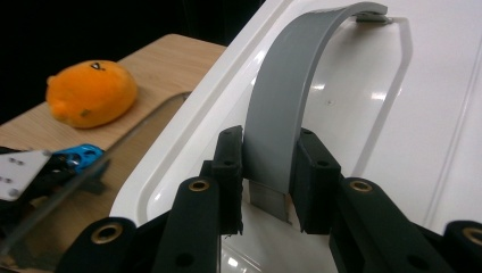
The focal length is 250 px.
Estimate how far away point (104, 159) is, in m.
0.38
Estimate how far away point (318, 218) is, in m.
0.08
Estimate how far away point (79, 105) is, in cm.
40.6
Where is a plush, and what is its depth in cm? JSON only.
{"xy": [91, 94], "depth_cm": 40.6}
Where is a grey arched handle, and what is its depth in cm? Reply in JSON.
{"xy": [291, 59], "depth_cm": 9.3}
